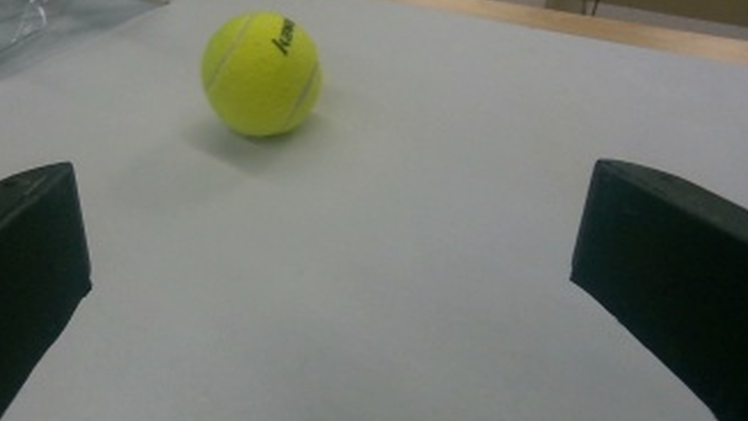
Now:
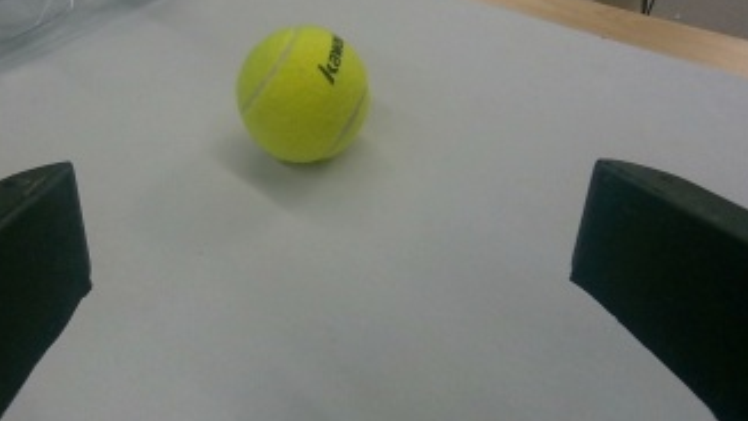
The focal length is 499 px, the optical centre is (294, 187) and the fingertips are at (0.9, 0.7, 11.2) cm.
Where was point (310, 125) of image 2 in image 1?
[268, 92]
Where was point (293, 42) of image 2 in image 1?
[249, 22]
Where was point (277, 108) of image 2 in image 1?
[238, 79]
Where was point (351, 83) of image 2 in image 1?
[303, 55]
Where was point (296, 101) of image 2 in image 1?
[254, 71]
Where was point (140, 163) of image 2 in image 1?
[115, 150]
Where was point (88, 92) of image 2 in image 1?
[62, 98]
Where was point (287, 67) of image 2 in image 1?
[244, 43]
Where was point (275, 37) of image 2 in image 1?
[233, 21]
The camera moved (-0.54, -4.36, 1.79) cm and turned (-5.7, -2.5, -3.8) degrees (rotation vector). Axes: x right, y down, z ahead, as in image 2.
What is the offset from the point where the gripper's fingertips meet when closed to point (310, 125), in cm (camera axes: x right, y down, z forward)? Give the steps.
Same point in image 1: (268, 92)
Lens distortion: small
Without the rotation = (268, 92) rotated by (5.7, 2.5, 3.8) degrees = (298, 39)
Shift in y = 39 − 125 = -86 px
Pixels from centre = 39 − 187 = -148 px
Depth = (focal length × move down − pixels from centre × move ahead) / shift = (499 × (-4.36) − (-148) × 1.79) / (-86) = (-2175.64 − (-264.92)) / (-86) = -1910.72 / (-86) = 22.2 cm
Right of the camera = (x − centre x) × depth / focal length = (310 − 294) × 22.2 / 499 = 0.7 cm
Down from the camera = (y − centre y) × depth / focal length = (125 − 187) × 22.2 / 499 = -2.8 cm
From the fingertips = (right, down, depth) − fingertips = (0.7, -2.8, 22.2) − (0.9, 0.7, 11.2) = (-0.2, -3.5, 11.0) cm
Would the fingertips close on that exact spot? no
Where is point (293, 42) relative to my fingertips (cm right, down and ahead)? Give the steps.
Same point in image 1: (249, 22)
Lens distortion: small
Without the rotation = (249, 22) rotated by (5.7, 2.5, 3.8) degrees = (283, -37)
Shift in y = -37 − 42 = -79 px
Pixels from centre = -37 − 187 = -224 px
Depth = (focal length × move down − pixels from centre × move ahead) / shift = (499 × (-4.36) − (-224) × 1.79) / (-79) = (-2175.64 − (-400.96)) / (-79) = -1774.68 / (-79) = 22.5 cm
Right of the camera = (x − centre x) × depth / focal length = (293 − 294) × 22.5 / 499 = 0.0 cm
Down from the camera = (y − centre y) × depth / focal length = (42 − 187) × 22.5 / 499 = -6.5 cm
From the fingertips = (right, down, depth) − fingertips = (0.0, -6.5, 22.5) − (0.9, 0.7, 11.2) = (-0.9, -7.2, 11.3) cm
Would the fingertips close on that exact spot? no
